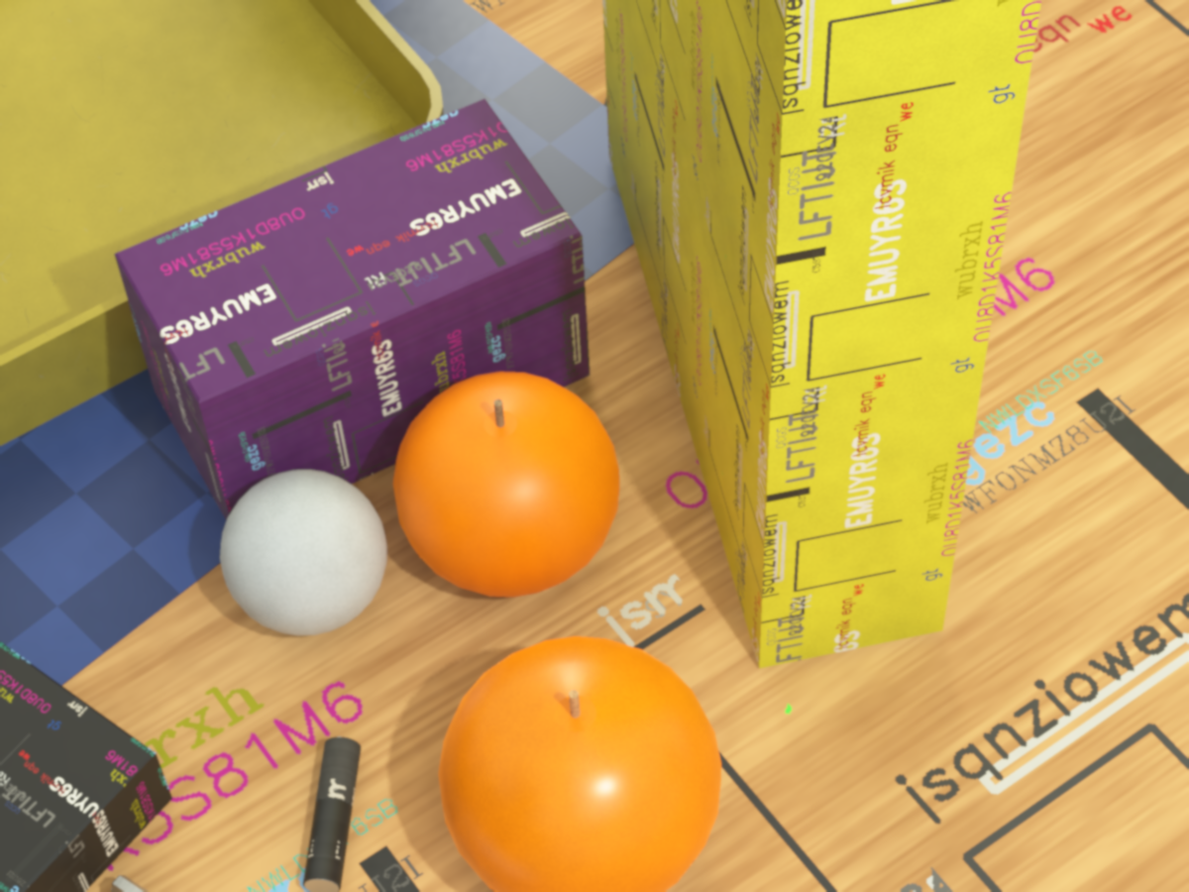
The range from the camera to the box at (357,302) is 72cm.
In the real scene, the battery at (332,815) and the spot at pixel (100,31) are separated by 33cm, point to point.
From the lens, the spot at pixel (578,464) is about 71cm away.
